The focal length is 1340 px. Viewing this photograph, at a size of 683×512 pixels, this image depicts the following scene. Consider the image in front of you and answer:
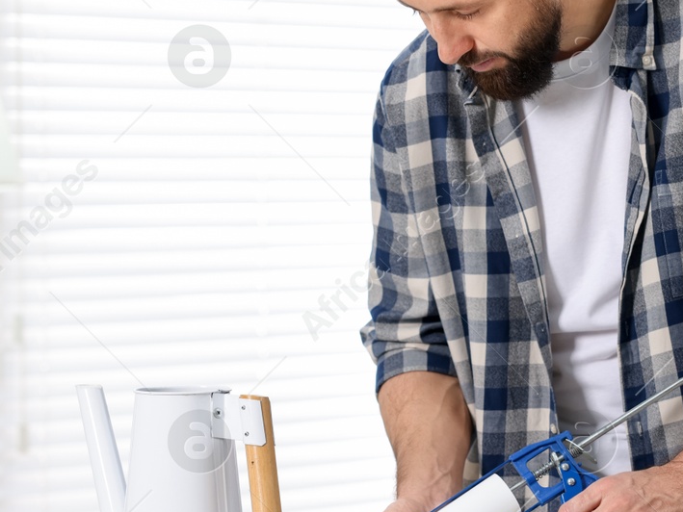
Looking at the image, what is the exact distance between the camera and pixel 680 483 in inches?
50.6

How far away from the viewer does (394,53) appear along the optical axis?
324 centimetres

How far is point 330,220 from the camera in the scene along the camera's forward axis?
3.15m

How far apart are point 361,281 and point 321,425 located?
35cm

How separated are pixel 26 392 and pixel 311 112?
2.99 feet

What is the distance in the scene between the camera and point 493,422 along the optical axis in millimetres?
1547

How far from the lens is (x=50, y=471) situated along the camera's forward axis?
111 inches

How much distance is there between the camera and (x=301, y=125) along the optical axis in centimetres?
312

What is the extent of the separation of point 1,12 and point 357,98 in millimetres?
861

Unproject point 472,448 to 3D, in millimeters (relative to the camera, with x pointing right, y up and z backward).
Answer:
(158, -231, -1610)

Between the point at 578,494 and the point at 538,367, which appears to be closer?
the point at 578,494

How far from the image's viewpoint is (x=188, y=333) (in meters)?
2.96

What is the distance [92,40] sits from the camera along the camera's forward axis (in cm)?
286

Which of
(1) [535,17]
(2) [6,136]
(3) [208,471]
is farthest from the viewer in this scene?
(2) [6,136]

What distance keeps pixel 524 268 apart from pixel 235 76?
1619 millimetres

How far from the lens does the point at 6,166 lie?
2425 millimetres

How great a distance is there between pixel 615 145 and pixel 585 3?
17cm

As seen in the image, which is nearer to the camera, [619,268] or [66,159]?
[619,268]

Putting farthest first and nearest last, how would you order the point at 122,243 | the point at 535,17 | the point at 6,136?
the point at 122,243 → the point at 6,136 → the point at 535,17

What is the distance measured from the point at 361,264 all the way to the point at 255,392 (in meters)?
0.39

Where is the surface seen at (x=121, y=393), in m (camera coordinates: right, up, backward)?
(-0.47, -0.29, -2.90)

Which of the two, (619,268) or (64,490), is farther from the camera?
(64,490)

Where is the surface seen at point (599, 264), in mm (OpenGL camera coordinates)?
(295, -9, -1523)
